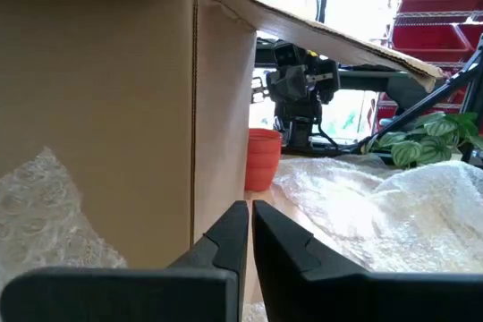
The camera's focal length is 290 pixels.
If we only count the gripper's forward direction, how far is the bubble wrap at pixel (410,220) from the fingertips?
0.264 metres.
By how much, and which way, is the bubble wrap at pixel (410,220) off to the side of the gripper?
Right by 0.258 metres.
